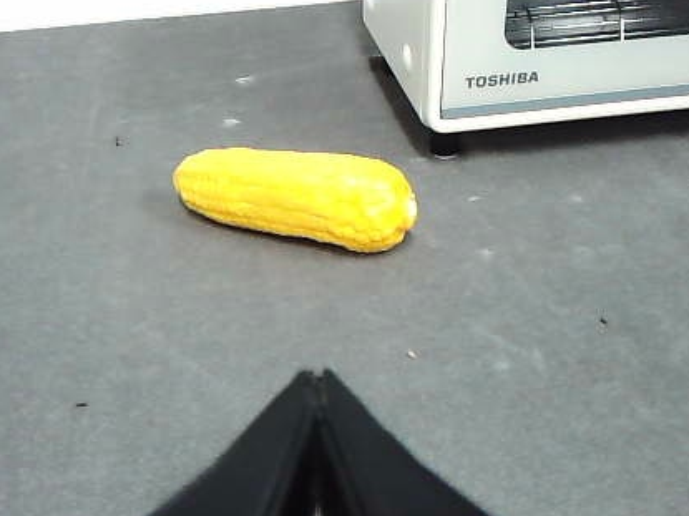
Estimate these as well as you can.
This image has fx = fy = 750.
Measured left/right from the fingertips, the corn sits 0.7 inches to the right.
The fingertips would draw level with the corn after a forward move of 9.1 inches.
